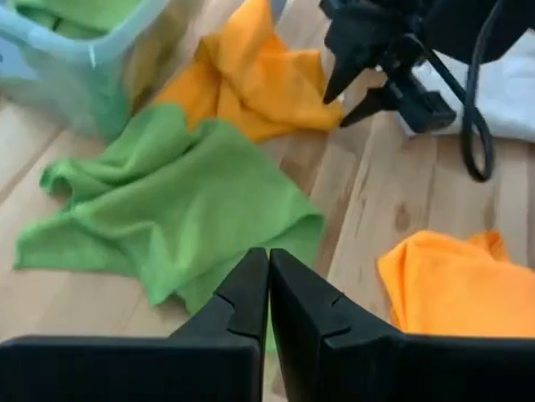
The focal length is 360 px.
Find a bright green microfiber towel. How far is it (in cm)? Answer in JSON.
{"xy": [184, 199], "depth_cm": 34.3}
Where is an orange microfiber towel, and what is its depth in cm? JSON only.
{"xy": [464, 294], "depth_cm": 35.6}
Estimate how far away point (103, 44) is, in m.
0.244
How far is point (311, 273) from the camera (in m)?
0.086
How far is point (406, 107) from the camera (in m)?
0.329
